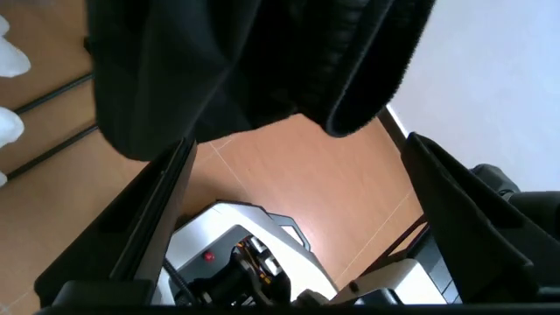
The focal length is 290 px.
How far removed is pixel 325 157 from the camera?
4.671 ft

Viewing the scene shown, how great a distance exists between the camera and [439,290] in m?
0.345

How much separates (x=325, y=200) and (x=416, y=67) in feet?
2.362

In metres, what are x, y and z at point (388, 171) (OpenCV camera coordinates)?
(0.605, 0.086, 1.564)

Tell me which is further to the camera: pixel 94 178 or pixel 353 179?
pixel 353 179

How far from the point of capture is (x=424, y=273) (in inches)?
13.53

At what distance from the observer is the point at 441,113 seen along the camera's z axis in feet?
4.288

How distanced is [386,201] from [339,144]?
41.0 centimetres

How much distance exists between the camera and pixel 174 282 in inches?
33.12

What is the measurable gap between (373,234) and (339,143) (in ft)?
1.646

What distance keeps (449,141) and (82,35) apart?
1.616m

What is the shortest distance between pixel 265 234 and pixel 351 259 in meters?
0.641

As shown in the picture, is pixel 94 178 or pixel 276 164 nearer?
pixel 94 178

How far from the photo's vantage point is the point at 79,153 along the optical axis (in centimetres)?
100.8

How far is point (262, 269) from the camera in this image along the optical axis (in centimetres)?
106.0

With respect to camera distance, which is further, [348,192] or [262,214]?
[348,192]

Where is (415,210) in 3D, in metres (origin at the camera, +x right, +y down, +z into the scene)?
(0.770, 0.303, 1.595)

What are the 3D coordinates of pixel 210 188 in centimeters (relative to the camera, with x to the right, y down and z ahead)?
(-27.1, 13.2, 117.6)

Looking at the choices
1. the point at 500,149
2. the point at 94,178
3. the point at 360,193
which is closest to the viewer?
the point at 94,178

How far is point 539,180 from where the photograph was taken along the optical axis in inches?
45.76

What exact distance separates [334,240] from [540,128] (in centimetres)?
91.7

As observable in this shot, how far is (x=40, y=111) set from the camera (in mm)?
977

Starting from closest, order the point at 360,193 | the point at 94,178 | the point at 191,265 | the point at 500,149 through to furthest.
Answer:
1. the point at 191,265
2. the point at 94,178
3. the point at 500,149
4. the point at 360,193
